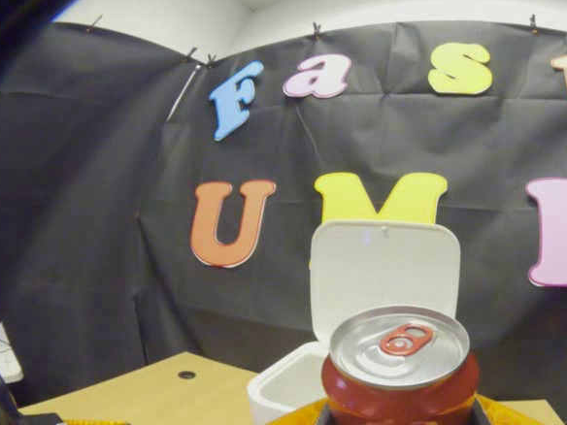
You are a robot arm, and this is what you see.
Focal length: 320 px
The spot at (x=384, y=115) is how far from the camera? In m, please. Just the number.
0.837
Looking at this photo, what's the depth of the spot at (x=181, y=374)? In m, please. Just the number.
0.808
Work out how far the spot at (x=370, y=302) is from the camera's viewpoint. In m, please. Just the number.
0.373
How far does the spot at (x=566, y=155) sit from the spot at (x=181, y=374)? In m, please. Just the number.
1.285
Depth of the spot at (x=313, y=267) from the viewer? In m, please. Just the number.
0.407
